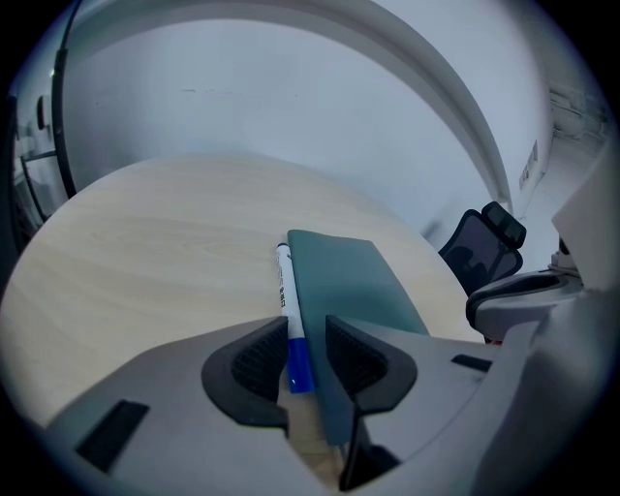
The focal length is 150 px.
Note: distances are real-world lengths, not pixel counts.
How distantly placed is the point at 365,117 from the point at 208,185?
694mm

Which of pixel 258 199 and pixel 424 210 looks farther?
pixel 424 210

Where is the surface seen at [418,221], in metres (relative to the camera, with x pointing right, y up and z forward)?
(0.825, 0.186, 0.959)

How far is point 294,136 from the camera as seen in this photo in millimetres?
545

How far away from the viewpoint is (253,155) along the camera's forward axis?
54.0 cm

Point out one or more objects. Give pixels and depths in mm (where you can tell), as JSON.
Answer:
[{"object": "blue cap", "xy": [298, 364], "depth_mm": 104}, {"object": "curved white wall", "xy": [319, 106]}]

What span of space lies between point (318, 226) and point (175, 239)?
0.206 m

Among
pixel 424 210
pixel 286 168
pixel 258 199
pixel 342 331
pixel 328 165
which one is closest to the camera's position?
pixel 342 331

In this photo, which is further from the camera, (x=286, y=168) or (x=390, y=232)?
(x=286, y=168)

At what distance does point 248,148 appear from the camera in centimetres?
55.1

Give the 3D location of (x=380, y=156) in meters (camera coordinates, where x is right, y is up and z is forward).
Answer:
(0.359, 0.454, 0.635)

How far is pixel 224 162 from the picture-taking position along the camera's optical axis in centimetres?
37.3

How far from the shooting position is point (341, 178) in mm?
699

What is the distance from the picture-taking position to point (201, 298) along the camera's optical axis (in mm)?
104

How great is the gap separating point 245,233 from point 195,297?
0.098 metres

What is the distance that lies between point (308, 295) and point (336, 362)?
0.065 m

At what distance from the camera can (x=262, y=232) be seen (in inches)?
7.50

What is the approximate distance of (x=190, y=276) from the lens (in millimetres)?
113
